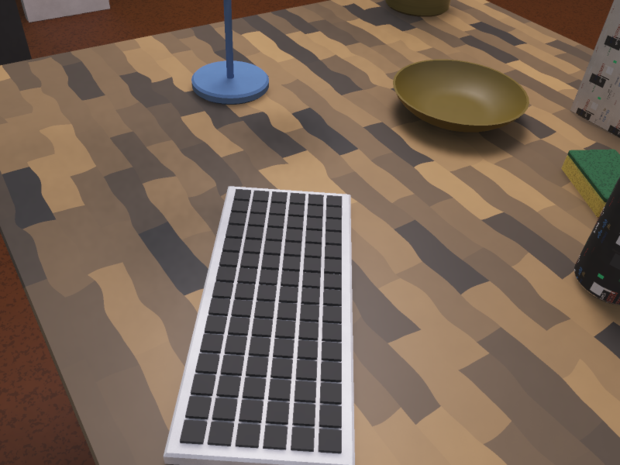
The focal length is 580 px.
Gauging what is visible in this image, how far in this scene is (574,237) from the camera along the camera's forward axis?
0.60 metres

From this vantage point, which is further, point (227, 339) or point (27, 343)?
point (27, 343)

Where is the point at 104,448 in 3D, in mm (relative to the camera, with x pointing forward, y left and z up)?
(408, 144, -151)

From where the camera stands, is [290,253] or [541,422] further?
[290,253]

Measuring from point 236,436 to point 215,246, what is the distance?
0.644 feet

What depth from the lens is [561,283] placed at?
554mm

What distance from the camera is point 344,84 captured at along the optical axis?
2.709ft

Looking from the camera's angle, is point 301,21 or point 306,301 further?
point 301,21

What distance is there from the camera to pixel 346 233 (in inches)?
22.42

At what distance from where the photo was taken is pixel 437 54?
917 mm

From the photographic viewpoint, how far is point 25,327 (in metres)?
1.38

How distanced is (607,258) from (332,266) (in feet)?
0.79

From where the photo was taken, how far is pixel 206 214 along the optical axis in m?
0.60

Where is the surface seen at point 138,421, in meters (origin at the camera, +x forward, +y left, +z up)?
(0.425, 0.125, -0.138)

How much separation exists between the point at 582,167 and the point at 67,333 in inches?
21.96

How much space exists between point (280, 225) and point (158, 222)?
0.12 meters

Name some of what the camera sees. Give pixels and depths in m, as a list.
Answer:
- bowl (459, 94): 0.814 m
- keyboard (272, 337): 0.471 m
- sponge (593, 174): 0.644 m

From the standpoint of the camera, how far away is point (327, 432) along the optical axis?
0.41 meters
